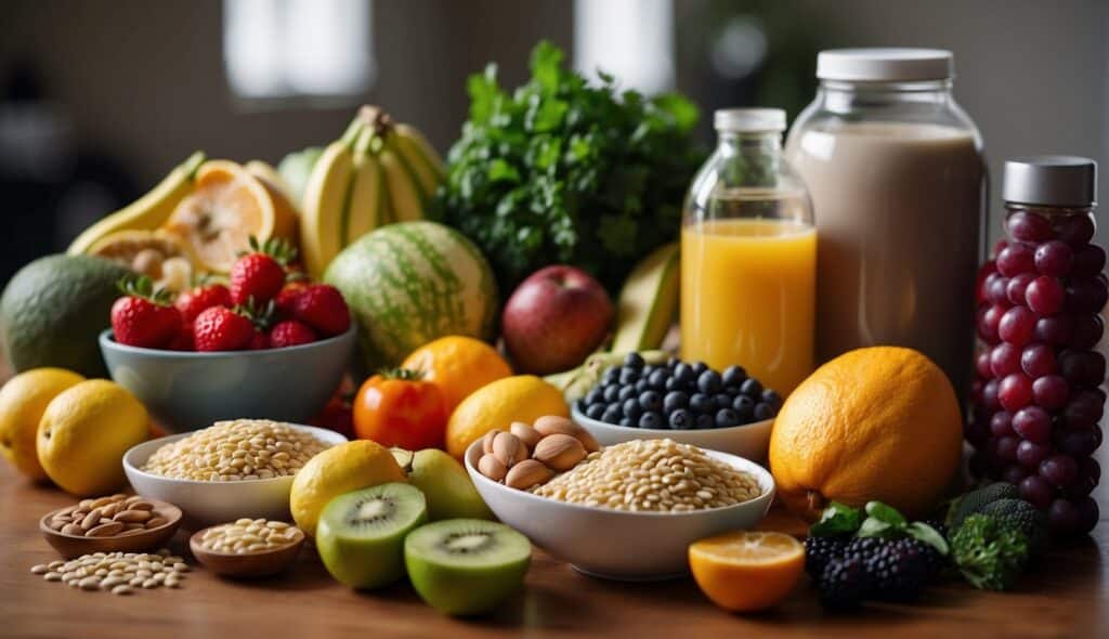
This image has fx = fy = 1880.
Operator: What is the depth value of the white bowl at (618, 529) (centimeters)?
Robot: 94.9
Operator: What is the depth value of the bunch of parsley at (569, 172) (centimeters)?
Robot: 133.0
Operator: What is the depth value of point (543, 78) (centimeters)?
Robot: 136.8
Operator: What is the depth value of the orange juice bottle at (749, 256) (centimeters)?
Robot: 119.0
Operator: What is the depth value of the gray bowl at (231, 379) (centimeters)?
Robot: 116.6
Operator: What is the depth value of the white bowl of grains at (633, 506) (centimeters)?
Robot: 95.5
